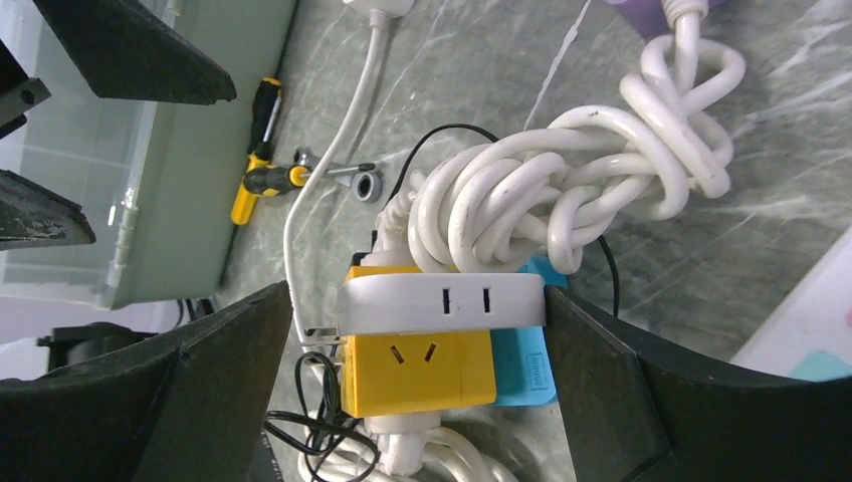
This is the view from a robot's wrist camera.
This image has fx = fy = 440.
Query: How far is the white plug adapter at [400, 301] from the end of the gripper fingers? Report lengths in inches. Number only.
Result: 1.1
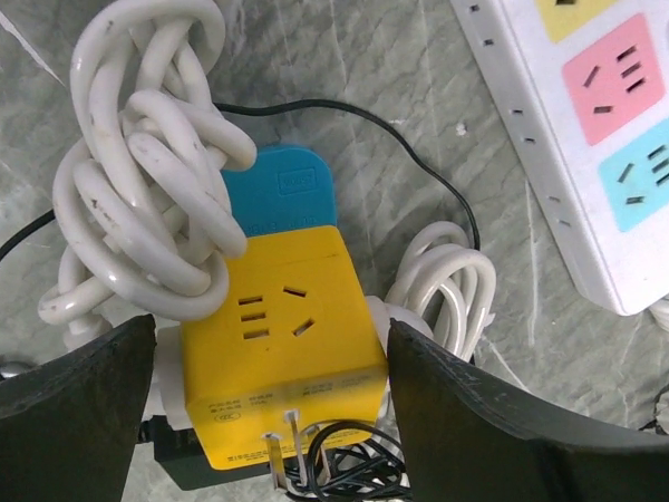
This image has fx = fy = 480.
Query: How far is the yellow cube socket at [282, 354] from the end of the gripper fingers? Report lengths in inches. Number only.
Result: 0.6
